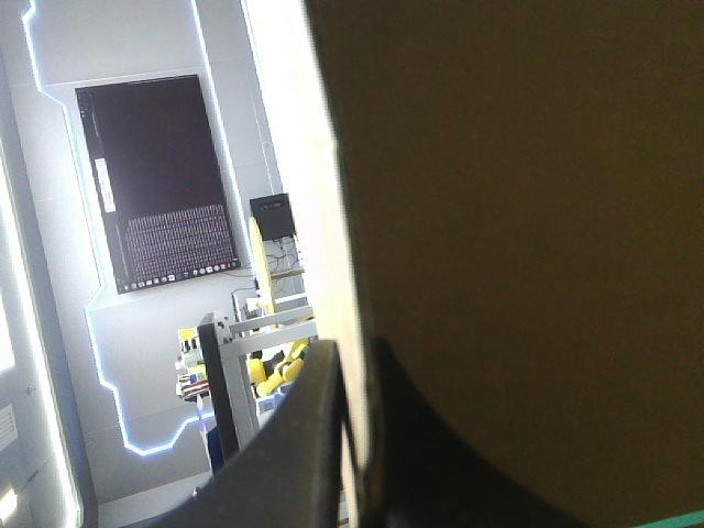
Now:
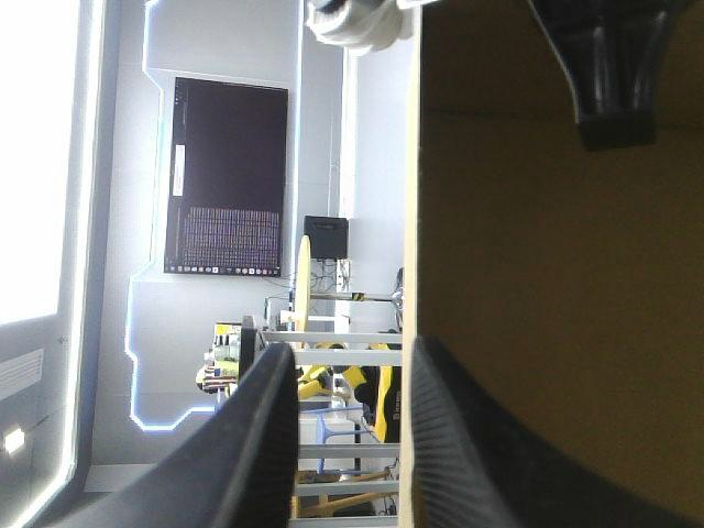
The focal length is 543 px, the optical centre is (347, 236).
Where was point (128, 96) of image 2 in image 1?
[28, 120]
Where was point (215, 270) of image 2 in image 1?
[171, 277]
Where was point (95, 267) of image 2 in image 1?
[44, 307]
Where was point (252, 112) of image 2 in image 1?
[166, 107]
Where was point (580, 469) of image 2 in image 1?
on the gripper
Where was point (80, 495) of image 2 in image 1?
out of view
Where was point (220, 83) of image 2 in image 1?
[123, 83]
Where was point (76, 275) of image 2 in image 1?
[25, 320]
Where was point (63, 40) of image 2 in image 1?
out of view
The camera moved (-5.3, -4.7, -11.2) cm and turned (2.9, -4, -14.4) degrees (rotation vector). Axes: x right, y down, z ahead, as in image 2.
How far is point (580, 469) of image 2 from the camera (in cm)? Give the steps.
Match in image 1: it moves with the camera, so can't triangulate
Depth ≈ 7.0 cm
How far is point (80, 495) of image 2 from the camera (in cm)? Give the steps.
Match in image 1: out of view, so can't triangulate
Depth ≈ 408.5 cm
